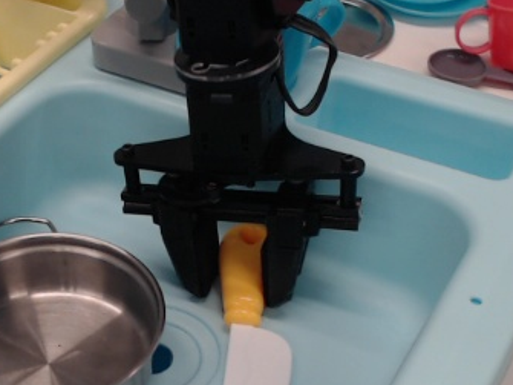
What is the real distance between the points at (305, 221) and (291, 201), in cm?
1.0
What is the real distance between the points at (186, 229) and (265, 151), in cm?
4.8
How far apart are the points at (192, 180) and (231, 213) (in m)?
0.024
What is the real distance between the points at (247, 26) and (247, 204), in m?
0.080
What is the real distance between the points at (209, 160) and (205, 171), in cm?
0.5
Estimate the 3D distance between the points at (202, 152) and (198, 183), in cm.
3.4
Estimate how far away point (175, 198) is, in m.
0.386
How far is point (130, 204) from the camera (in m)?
0.403
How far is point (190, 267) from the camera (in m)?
0.403
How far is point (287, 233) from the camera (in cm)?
37.5
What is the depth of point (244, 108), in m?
0.350
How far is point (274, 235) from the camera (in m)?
0.377
